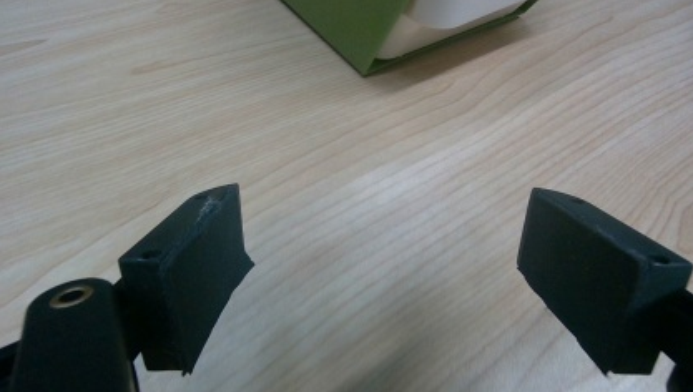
1. Tell me the distance from the viewpoint to pixel (524, 294). Use mm.
roughly 134 mm
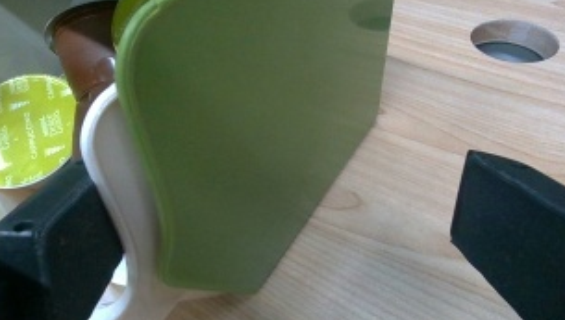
2. Tell me the distance from the viewpoint to pixel (47, 108). Use mm.
roughly 165 mm
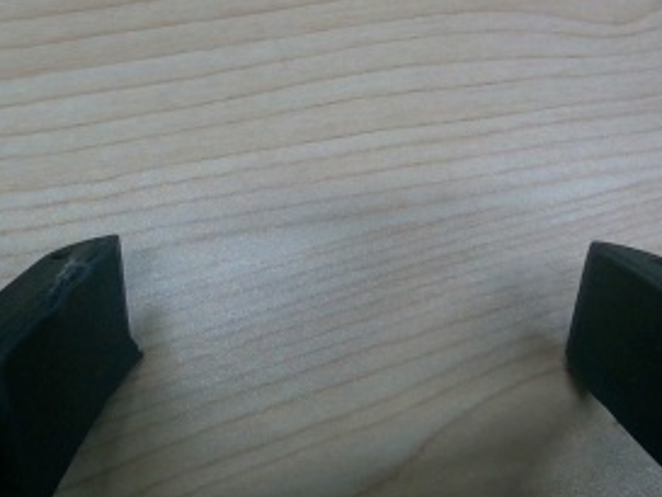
3. Tell me the distance from the viewpoint to pixel (588, 209). Use mm.
roughly 119 mm
